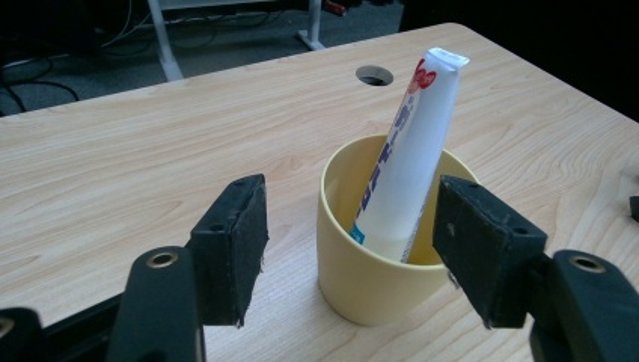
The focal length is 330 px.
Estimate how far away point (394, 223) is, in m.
0.167
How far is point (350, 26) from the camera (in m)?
2.002
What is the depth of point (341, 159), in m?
0.184
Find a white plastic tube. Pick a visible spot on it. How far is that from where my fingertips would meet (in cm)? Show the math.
Where the fingertips would meet: at (347, 203), depth ≈ 11.4 cm
White plastic tube: at (395, 193), depth ≈ 16.2 cm
Ahead = object depth - fingertip depth = 16.2 - 11.4 = 4.8 cm
Right of the fingertips ≈ 2.8 cm
Down from the fingertips ≈ -0.1 cm
Total distance = sqrt(ahead^2 + right^2 + down^2) = sqrt(4.8^2 + 2.8^2 + (-0.1)^2) = 5.6 cm
